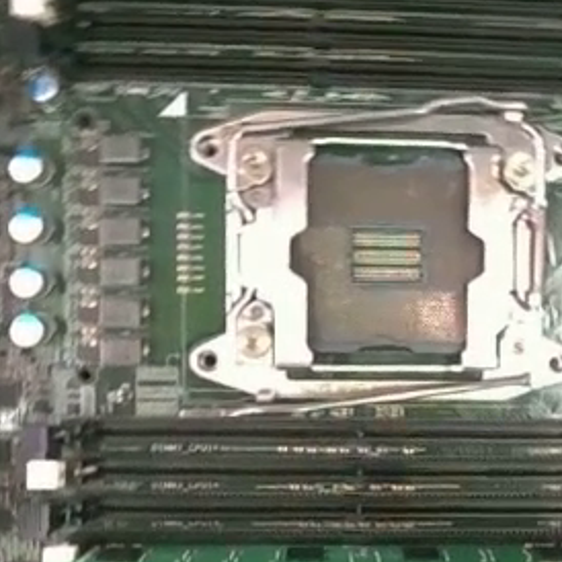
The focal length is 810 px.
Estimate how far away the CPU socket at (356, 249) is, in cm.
21.7
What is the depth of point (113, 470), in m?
0.21
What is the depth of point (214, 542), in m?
0.22
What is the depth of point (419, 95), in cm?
21.5
